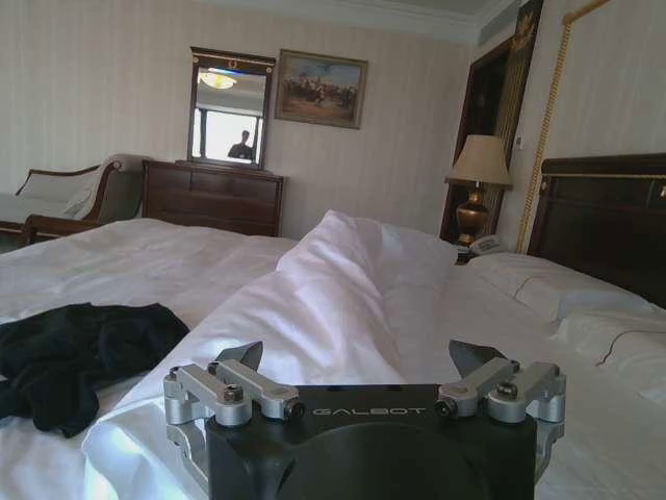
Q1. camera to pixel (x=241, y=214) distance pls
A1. approximately 3.42 m

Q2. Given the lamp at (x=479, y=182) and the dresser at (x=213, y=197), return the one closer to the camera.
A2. the lamp

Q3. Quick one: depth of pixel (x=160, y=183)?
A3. approximately 3.35 m

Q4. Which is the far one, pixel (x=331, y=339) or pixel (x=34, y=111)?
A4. pixel (x=34, y=111)

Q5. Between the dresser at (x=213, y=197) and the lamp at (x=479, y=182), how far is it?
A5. approximately 2.07 m

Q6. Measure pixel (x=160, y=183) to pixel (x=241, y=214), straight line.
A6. approximately 0.70 m

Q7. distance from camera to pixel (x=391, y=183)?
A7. approximately 3.88 m

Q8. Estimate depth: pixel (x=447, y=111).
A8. approximately 3.76 m

